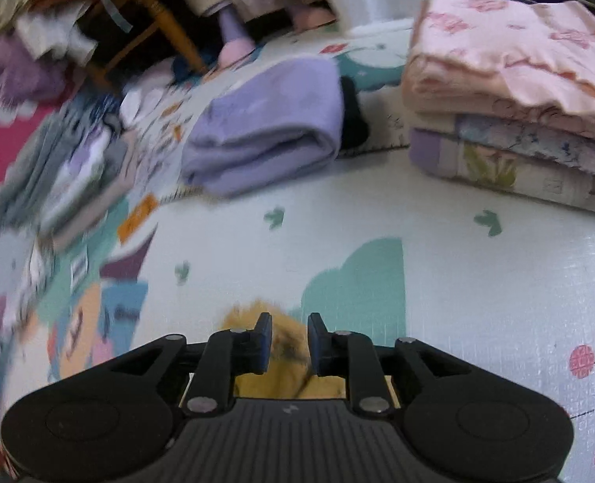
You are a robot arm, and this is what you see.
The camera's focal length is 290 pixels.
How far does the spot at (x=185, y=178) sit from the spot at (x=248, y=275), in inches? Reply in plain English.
Straight-line distance, the spot at (x=248, y=275) to the spot at (x=185, y=178): 5.8 inches.
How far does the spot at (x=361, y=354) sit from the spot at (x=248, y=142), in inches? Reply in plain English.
Straight-line distance, the spot at (x=248, y=142) to the spot at (x=361, y=354): 9.7 inches.
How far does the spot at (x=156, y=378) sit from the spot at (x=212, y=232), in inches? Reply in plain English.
Straight-line distance, the spot at (x=212, y=232) to the spot at (x=156, y=378): 10.0 inches.
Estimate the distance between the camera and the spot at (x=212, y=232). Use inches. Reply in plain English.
The camera is separated from the spot at (x=212, y=232) by 12.1 inches.
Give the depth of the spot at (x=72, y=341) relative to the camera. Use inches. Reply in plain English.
The spot at (x=72, y=341) has a depth from the camera of 12.4 inches.
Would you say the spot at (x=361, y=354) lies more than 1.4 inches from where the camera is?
yep
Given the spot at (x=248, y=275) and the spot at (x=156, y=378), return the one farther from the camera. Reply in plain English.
Of the spot at (x=248, y=275) and the spot at (x=156, y=378), the more remote from the camera is the spot at (x=248, y=275).
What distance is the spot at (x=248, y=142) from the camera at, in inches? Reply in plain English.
Measured from the camera, the spot at (x=248, y=142) is 11.0 inches away.
